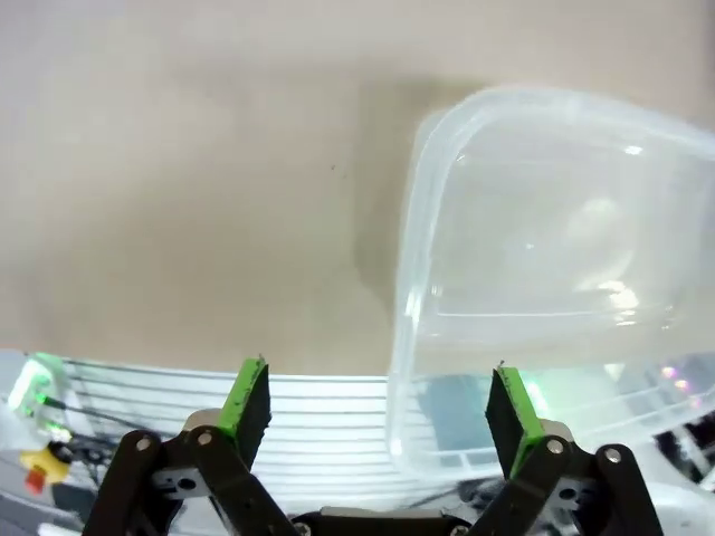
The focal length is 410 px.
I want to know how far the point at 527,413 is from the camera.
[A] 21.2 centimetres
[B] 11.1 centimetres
B
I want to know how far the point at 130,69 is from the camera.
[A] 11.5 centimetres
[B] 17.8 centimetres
B
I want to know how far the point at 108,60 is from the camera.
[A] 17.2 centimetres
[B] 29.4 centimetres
A
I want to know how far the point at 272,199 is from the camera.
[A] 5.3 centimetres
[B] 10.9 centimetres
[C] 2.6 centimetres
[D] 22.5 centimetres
D
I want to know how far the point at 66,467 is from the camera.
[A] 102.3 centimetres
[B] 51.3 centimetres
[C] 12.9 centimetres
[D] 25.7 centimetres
B
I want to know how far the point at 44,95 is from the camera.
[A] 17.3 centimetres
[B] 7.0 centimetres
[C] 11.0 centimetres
A
